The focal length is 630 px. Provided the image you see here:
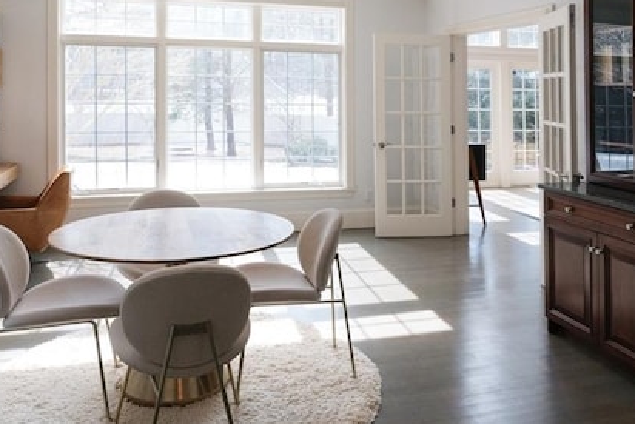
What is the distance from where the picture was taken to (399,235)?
21.1 ft

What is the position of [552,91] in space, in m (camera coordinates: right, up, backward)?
(1.73, 0.89, -4.65)

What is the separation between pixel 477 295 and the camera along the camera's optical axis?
439 cm

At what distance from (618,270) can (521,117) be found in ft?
26.0

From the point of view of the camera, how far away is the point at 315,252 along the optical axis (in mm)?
3052

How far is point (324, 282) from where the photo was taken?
284 centimetres

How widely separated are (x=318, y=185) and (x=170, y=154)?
1574mm

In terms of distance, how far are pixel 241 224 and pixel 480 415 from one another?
1383mm

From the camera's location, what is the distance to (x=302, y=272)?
3.10 metres

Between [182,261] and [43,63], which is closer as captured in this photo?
[182,261]

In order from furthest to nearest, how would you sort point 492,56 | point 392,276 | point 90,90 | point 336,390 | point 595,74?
1. point 492,56
2. point 90,90
3. point 392,276
4. point 595,74
5. point 336,390

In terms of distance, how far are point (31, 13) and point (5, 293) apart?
4057mm

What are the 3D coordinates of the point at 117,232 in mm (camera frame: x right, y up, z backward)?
(-910, -90, -2878)

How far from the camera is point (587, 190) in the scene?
338 centimetres

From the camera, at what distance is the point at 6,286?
245 cm

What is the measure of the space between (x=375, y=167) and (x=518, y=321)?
2.93 meters

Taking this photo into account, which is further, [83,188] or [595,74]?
[83,188]

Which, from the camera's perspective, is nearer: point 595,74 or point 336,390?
point 336,390

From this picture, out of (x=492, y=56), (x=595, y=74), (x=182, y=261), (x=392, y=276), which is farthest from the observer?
(x=492, y=56)

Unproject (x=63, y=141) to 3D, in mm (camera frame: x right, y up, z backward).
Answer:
(-2375, 666, -5887)

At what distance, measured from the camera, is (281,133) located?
6.55 m

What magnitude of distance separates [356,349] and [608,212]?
1435mm

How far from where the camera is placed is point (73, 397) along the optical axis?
9.15 feet
